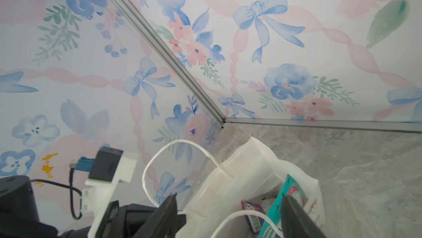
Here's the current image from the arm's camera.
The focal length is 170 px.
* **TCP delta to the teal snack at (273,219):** right 6.9 centimeters; down 20.2 centimeters; forward 12.0 centimeters
